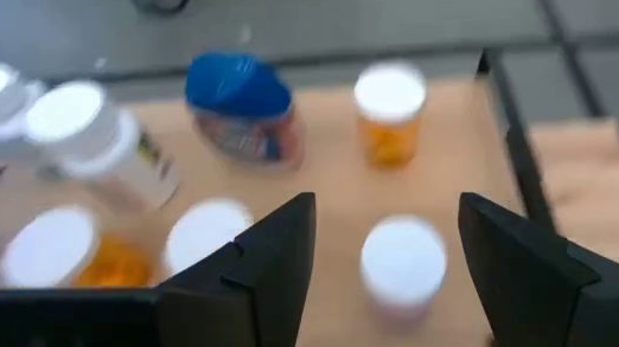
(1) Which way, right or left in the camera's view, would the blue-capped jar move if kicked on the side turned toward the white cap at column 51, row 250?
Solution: right
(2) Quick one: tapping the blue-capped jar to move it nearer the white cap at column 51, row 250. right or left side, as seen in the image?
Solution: right
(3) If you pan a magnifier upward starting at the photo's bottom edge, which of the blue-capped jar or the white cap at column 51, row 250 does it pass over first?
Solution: the white cap
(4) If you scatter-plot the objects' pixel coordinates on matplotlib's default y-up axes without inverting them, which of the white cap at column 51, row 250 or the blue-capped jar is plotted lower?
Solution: the blue-capped jar
